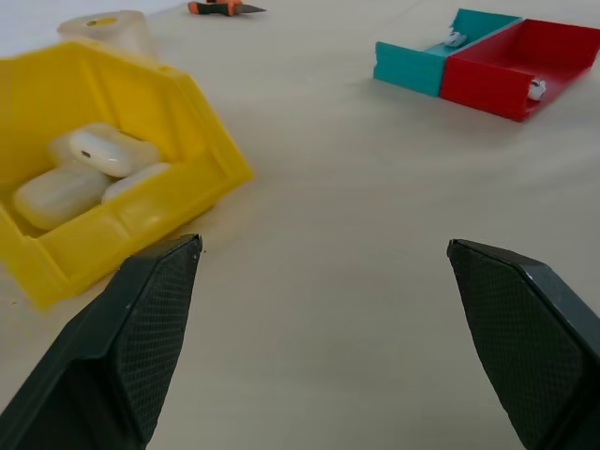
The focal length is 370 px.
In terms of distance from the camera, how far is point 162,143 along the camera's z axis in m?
0.249

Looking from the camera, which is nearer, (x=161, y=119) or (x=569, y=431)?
(x=569, y=431)

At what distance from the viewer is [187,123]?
0.729ft

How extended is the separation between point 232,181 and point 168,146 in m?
0.067

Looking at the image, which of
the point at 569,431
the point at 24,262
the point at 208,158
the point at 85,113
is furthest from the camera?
the point at 85,113

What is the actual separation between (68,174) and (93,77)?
8.6 centimetres

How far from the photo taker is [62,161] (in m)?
0.250

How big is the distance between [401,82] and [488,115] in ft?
0.309

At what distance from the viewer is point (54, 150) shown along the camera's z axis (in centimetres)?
25.7

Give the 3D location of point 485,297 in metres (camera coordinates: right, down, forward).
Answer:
(0.042, 0.016, 0.082)

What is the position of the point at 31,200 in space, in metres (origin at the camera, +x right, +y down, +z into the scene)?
(-0.160, -0.016, 0.217)

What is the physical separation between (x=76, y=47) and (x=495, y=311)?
303 mm

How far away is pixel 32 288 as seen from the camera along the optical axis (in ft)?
0.511

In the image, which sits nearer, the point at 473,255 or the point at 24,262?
the point at 473,255

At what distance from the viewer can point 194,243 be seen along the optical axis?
9.3 cm

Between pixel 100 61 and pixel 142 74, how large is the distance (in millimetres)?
51

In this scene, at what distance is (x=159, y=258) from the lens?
76mm

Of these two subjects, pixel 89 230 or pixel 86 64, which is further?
pixel 86 64

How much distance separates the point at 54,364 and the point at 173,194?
147 mm

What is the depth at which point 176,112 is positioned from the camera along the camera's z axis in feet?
0.735

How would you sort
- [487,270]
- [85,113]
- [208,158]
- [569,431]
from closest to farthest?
[569,431] < [487,270] < [208,158] < [85,113]

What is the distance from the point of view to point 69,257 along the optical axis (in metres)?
0.162

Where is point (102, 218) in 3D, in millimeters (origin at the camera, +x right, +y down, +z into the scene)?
(-94, -4, 174)
